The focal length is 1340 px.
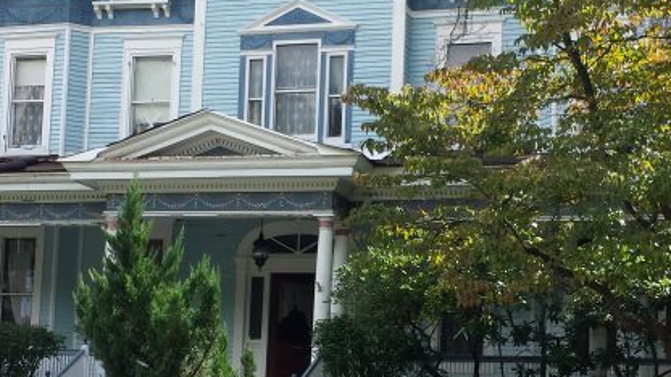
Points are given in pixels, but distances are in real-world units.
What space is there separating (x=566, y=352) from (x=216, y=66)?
9.40 m

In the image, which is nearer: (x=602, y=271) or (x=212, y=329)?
(x=602, y=271)

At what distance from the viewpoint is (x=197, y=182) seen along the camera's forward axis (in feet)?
68.9

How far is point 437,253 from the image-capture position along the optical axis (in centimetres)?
1478

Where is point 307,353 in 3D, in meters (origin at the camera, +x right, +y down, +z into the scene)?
(-0.51, 2.97, 23.97)

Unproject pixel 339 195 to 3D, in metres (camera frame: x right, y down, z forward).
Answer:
(0.06, 0.12, 20.73)

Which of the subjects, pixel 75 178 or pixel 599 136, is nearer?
pixel 599 136

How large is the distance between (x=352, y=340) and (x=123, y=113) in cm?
861

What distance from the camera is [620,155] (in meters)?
13.5

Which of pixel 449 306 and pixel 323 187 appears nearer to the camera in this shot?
pixel 449 306

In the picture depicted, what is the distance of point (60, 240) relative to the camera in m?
25.0

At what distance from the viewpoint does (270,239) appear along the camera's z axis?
2409cm

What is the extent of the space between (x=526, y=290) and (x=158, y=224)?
10396 millimetres

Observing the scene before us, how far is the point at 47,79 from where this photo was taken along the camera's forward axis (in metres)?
25.8

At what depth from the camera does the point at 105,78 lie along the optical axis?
25770mm

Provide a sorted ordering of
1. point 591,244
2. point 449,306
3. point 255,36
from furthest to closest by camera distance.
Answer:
point 255,36 → point 449,306 → point 591,244

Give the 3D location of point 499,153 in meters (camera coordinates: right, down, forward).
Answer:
(1.81, -0.38, 14.89)

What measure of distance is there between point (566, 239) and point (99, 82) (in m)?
14.0

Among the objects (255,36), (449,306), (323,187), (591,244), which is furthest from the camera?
(255,36)

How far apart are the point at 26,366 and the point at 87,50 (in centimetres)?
756

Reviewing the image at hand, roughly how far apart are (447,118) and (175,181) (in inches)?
257

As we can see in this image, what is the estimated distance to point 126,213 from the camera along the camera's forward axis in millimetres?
18748

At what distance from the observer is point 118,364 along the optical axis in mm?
17724
